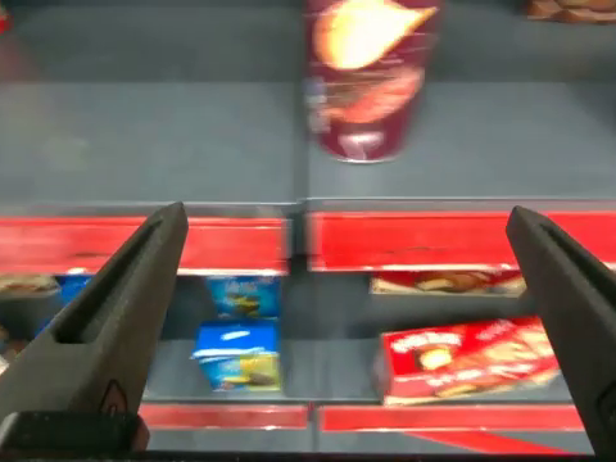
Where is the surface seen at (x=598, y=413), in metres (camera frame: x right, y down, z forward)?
(0.058, 0.036, 0.081)

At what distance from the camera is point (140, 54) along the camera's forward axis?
0.376 m

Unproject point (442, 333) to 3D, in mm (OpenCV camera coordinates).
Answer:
(163, 124, 504)

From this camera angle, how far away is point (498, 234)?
25.4cm

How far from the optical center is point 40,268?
0.914 ft

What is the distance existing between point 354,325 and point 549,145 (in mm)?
414

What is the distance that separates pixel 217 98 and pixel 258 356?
298mm

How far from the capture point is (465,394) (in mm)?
545

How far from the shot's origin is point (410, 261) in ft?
0.868

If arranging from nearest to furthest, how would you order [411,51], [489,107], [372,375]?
[411,51] < [489,107] < [372,375]

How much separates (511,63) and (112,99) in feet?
1.081

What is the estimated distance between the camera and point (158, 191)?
0.271 metres

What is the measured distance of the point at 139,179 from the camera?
280 millimetres

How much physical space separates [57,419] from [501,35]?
43.0 centimetres

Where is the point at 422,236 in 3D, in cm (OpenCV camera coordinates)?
(7.1, 0.4, 25.7)

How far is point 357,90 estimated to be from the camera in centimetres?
24.0

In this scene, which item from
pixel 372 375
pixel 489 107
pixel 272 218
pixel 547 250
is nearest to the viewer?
pixel 547 250

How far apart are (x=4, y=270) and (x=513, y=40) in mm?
442

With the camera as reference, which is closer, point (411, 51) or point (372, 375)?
point (411, 51)

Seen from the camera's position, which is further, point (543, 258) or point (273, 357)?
point (273, 357)

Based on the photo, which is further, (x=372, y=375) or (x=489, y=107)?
(x=372, y=375)

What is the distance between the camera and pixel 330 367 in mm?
595

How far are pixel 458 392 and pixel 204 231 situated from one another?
1.414 ft
